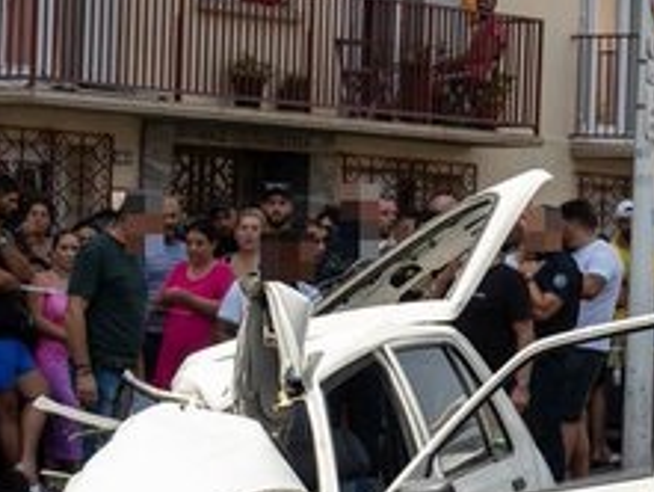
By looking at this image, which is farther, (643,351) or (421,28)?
(421,28)

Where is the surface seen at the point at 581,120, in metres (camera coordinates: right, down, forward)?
(2.60, -1.28, 31.22)

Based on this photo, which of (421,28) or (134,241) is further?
(421,28)

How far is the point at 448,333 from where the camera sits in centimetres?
1044

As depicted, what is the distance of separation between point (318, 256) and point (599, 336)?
8831mm

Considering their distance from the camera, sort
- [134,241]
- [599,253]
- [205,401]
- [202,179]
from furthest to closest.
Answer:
[202,179] > [599,253] > [134,241] > [205,401]

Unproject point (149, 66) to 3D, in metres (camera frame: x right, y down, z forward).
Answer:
(-1.48, -1.49, 25.40)

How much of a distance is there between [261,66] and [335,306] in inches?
619

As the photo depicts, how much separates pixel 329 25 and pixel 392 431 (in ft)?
59.2

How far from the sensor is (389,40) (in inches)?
1111

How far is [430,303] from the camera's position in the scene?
1090cm

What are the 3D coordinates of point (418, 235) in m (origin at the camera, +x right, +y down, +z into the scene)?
(0.34, -0.04, 11.22)

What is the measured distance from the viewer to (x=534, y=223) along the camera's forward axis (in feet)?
54.8

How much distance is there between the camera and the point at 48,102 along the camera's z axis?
24.4m

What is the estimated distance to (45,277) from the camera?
18.1 m

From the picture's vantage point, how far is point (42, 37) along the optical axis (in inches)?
954

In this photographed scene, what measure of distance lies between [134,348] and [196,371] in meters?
6.39

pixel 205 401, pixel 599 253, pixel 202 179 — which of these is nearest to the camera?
pixel 205 401

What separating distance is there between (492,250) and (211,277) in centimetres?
634

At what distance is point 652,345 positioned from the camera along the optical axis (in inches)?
794

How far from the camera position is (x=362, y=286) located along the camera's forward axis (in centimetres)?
1116

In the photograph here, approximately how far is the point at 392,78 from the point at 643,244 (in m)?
7.79
